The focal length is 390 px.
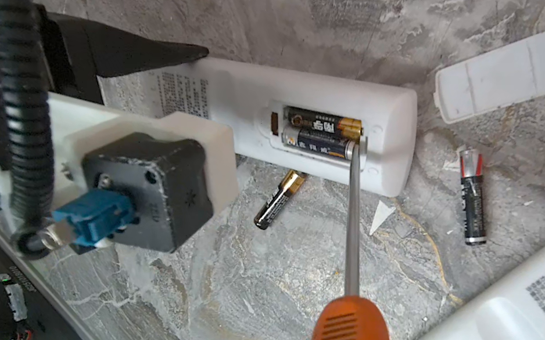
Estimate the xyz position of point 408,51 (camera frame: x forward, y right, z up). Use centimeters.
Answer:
(19.9, 7.0, 5.6)

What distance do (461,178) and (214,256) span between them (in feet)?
0.568

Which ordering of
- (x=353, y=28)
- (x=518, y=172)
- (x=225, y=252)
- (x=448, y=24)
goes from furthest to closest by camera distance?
(x=225, y=252) → (x=353, y=28) → (x=448, y=24) → (x=518, y=172)

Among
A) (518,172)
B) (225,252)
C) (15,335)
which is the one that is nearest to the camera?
(518,172)

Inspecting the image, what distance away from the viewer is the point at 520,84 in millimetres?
164

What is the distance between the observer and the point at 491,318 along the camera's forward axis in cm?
15.2

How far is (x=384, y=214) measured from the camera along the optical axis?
8.02 inches

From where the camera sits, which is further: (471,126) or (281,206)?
(281,206)

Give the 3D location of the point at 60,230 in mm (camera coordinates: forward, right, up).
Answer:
(121, -58, -17)

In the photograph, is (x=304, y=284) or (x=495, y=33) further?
(x=304, y=284)

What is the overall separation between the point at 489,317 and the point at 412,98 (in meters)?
0.102

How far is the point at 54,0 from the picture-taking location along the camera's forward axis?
395 mm

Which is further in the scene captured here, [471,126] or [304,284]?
[304,284]

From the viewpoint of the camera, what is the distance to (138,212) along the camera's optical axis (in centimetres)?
13.5

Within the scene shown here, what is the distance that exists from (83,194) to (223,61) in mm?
128

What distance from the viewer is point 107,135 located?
14.5 centimetres

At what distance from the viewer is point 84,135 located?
141 millimetres

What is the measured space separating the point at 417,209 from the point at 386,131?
0.143ft

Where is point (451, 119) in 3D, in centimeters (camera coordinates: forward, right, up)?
(18.2, 8.7, 2.3)

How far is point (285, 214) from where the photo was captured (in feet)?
0.799

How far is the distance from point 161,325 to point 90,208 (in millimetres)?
215

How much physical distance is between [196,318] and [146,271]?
6.0 centimetres

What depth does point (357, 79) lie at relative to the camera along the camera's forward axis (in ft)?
0.709
